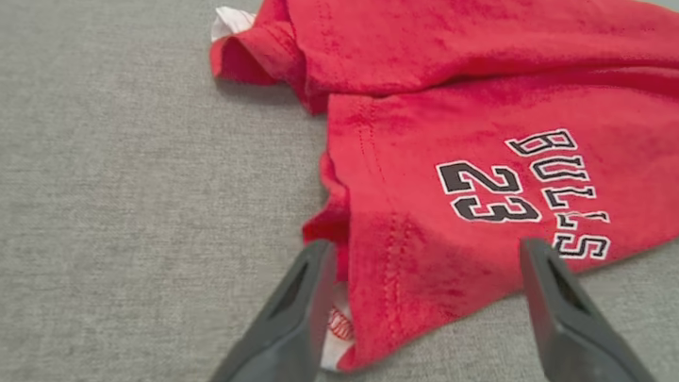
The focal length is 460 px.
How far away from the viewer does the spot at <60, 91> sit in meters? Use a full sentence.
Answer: The scene depth at the spot at <60, 91> is 0.212 metres.
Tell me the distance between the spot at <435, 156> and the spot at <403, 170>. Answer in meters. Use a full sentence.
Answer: Going straight from the spot at <435, 156> to the spot at <403, 170> covers 0.017 metres.
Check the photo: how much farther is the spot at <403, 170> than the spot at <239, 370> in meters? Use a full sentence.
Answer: Behind the spot at <239, 370>, at a greater camera distance, sits the spot at <403, 170>, by 0.094 metres.
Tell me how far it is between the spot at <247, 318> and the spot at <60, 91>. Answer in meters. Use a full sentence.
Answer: The distance of the spot at <247, 318> from the spot at <60, 91> is about 0.135 metres.
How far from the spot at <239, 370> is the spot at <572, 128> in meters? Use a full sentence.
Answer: Between the spot at <572, 128> and the spot at <239, 370>, the distance is 0.164 metres.
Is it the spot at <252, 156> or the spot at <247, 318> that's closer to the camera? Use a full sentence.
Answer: In the depth comparison of the spot at <252, 156> and the spot at <247, 318>, the closer one is the spot at <247, 318>.
